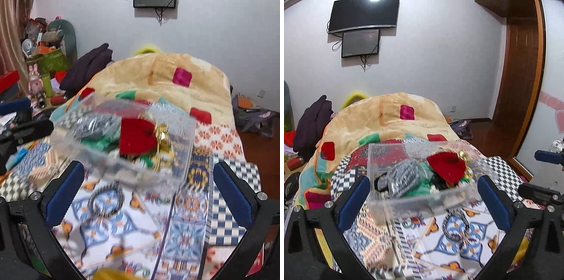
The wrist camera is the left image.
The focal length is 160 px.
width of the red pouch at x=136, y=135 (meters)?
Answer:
0.063 meters
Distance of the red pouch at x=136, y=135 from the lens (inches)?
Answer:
10.5 inches
